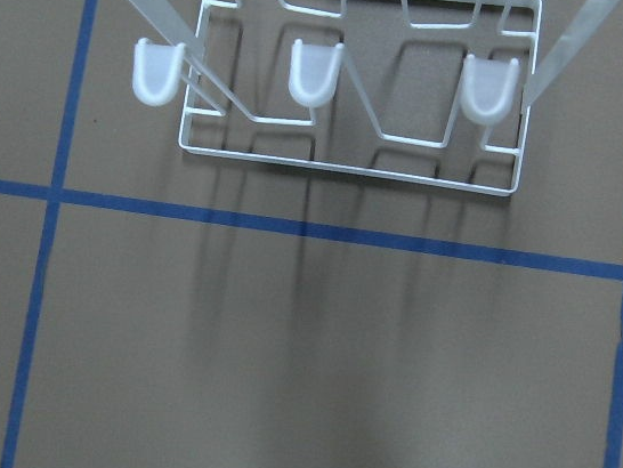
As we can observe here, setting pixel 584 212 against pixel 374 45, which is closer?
pixel 584 212

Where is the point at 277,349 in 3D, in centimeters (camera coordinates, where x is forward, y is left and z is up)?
(35.7, 2.3, -7.8)

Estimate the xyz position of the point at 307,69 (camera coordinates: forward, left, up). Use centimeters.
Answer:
(20.6, 0.1, 6.4)

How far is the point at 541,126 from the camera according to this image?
0.345m

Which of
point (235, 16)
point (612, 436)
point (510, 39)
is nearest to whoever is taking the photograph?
point (612, 436)

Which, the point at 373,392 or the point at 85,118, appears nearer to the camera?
the point at 373,392

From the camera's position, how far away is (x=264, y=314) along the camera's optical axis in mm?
361

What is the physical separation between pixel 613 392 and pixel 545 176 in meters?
0.144

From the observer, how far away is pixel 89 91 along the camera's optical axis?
0.391 metres

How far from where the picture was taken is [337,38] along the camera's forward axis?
0.367 m

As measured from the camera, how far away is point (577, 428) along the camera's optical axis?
0.327 metres

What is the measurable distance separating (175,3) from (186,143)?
10.3 cm

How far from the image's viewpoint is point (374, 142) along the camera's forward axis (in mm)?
358

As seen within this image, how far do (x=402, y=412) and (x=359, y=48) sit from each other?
247mm

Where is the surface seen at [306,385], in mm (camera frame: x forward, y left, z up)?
(353, 3, -101)

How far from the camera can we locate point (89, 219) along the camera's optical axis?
1.258 feet

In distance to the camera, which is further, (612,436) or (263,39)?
(263,39)

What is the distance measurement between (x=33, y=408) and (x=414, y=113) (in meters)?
0.336

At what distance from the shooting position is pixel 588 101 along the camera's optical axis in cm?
34.2

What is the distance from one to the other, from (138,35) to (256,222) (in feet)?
0.533

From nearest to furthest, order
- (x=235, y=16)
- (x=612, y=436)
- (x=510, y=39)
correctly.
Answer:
(x=612, y=436), (x=510, y=39), (x=235, y=16)

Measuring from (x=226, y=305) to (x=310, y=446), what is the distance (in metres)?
0.110

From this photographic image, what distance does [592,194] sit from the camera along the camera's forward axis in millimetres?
337
